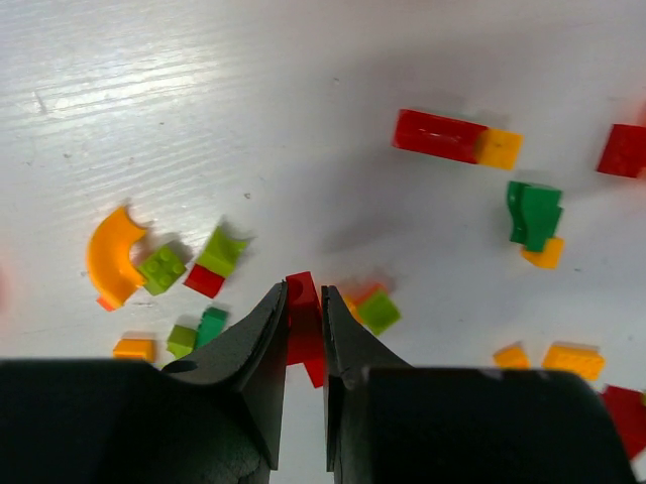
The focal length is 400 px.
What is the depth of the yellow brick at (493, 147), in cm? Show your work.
Real size ~ 1.8 cm
Edges: (478, 144), (518, 153)
Size in the image = sqrt((518 - 478)**2 + (153 - 144)**2) = 41 px
Depth = focal length * real size / size in the image = 400 * 1.8 / 41 = 17.6 cm
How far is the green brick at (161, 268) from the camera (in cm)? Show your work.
Real size ~ 1.9 cm
Edges: (144, 286), (175, 255)
Size in the image = sqrt((175 - 144)**2 + (286 - 255)**2) = 44 px
Depth = focal length * real size / size in the image = 400 * 1.9 / 44 = 17.3 cm
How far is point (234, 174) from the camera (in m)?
0.180
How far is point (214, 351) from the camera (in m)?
0.083
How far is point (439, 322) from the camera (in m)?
0.221
